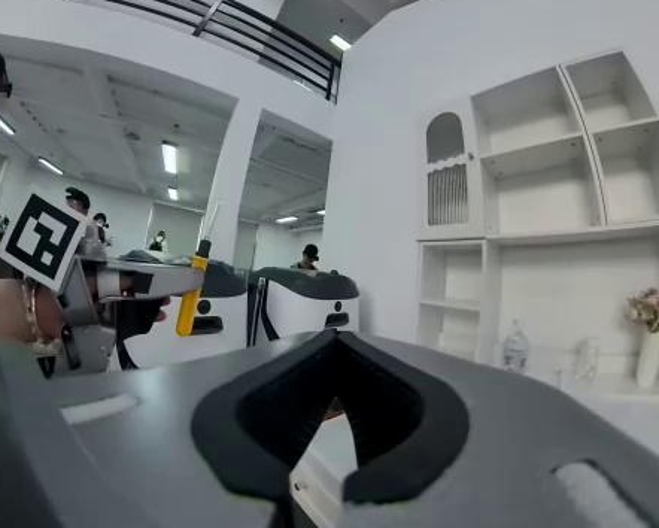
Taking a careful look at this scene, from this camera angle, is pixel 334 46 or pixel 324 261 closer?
pixel 324 261

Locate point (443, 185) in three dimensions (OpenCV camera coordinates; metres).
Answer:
(0.463, -0.306, 0.808)

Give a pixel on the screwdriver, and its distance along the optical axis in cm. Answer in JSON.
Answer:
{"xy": [194, 296], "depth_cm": 23.1}

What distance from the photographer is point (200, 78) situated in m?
1.180

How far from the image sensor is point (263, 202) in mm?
4808

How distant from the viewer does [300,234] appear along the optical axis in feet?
19.734

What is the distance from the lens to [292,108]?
165.0 centimetres

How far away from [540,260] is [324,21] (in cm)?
444.1

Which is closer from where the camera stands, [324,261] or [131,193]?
[324,261]

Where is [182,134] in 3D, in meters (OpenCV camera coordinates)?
(-1.814, -1.486, 2.175)

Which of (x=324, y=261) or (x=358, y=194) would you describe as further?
(x=324, y=261)

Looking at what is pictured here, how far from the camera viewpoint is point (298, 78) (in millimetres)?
1851

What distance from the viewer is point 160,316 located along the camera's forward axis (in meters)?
0.231

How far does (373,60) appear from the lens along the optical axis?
150.1 cm

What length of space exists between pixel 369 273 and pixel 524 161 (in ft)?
3.451

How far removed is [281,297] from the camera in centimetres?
110.4

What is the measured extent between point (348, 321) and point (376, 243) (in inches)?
20.54

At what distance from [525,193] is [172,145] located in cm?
309.8
